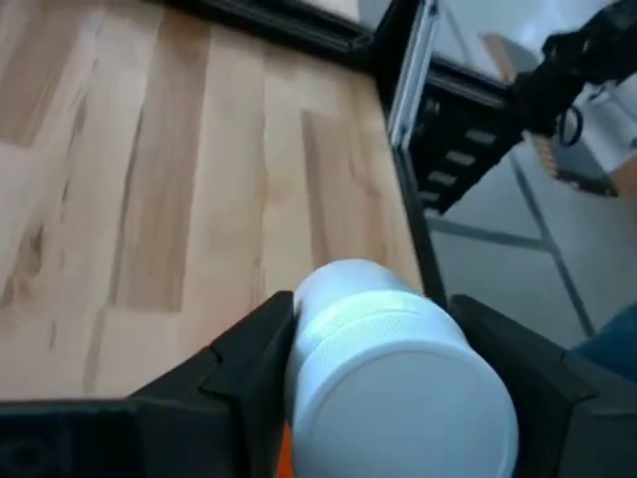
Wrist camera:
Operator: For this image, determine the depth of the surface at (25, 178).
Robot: Roughly 266 mm.
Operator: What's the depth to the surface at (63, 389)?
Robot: Roughly 214 mm.
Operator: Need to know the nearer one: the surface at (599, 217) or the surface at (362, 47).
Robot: The surface at (362, 47).
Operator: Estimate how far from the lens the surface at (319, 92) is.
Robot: Roughly 437 mm.
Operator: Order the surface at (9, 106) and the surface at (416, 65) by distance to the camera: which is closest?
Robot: The surface at (9, 106).
